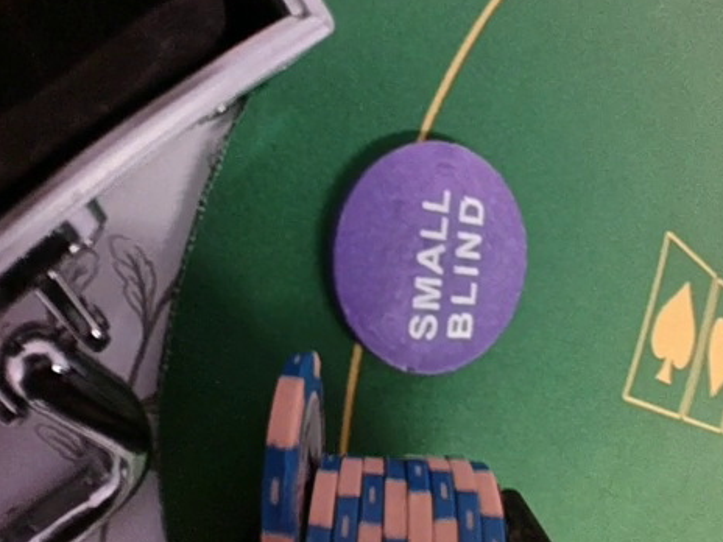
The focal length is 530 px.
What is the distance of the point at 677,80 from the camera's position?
151 mm

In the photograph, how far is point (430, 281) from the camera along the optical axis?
10.4 cm

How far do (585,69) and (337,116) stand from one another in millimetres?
77

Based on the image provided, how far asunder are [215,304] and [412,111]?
0.05 meters

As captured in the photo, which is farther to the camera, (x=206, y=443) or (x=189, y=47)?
(x=206, y=443)

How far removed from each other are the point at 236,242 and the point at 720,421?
0.21 m

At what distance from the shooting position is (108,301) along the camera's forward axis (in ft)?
0.27

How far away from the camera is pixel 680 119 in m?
0.15

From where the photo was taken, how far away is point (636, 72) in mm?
140

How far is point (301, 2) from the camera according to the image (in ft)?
0.20

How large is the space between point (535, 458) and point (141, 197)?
0.366 ft

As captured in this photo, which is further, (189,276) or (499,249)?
(499,249)

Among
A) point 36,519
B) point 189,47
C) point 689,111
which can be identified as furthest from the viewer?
point 689,111

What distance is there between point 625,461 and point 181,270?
144 mm

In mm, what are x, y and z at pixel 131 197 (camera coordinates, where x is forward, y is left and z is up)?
(83, 39, 12)

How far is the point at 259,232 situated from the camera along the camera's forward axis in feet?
0.30

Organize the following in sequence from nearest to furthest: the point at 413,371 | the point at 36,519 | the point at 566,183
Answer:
the point at 36,519 < the point at 413,371 < the point at 566,183

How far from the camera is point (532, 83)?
4.69 inches

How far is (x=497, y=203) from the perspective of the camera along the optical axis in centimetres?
11.1

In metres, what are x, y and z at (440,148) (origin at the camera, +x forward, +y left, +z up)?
(0.104, -0.016, 0.024)

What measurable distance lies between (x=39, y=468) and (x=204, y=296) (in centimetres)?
4.3

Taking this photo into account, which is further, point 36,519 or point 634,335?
point 634,335

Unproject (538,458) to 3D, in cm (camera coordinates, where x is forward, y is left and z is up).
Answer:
(12.9, -4.6, -5.0)
